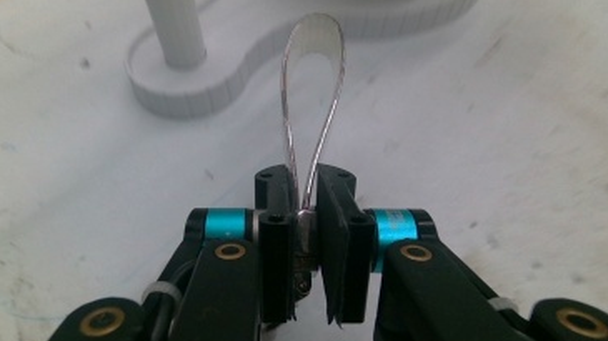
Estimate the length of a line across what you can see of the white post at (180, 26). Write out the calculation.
Real size ~ 1.9 cm
Opposite edges: (157, 34), (198, 21)
Apparent size = sqrt((198 - 157)**2 + (34 - 21)**2) = 43 px
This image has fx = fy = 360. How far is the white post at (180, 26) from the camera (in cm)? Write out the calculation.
Distance = focal length * real size / apparent size = 360 * 1.9 / 43 = 15.9 cm
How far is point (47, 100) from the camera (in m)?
0.179
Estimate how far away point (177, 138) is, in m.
0.165
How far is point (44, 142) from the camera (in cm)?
16.6
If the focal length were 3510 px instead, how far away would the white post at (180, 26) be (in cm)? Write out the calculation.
Distance = focal length * real size / apparent size = 3510 * 1.9 / 43 = 155.1 cm
